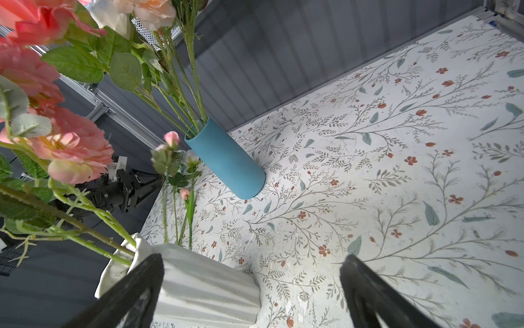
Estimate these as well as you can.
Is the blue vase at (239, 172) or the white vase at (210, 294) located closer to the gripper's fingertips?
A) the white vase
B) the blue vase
A

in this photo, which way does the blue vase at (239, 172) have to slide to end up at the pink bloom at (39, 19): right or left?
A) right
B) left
B

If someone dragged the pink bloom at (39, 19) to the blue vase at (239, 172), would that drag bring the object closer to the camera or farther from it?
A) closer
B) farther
B

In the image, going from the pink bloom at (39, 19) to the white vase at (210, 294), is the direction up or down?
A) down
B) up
A

